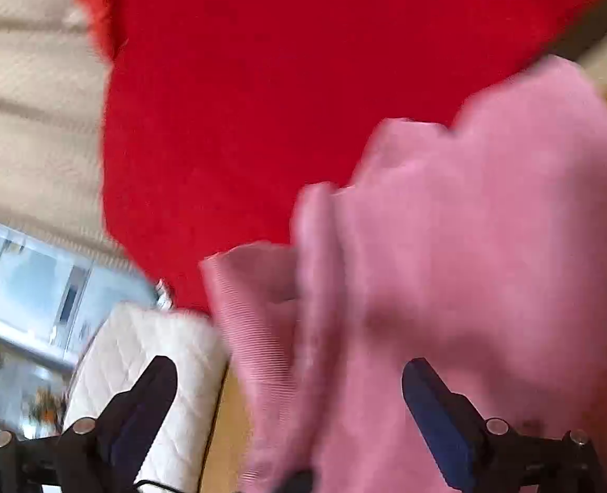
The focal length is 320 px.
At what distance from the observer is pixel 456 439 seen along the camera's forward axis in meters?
0.073

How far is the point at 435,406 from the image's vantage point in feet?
0.287

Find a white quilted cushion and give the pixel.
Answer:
[190,390]

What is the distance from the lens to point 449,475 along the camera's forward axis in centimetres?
7.0

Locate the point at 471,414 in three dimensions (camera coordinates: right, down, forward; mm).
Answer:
(52, 49, 78)

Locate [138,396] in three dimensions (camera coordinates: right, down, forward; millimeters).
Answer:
(-49, 45, 80)

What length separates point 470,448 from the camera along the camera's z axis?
6.6 cm

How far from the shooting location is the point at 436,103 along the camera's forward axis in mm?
273

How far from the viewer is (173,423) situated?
56.6 cm

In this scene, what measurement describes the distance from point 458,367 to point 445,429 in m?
0.077

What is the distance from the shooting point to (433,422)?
0.086 metres

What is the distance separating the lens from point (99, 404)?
0.685 m
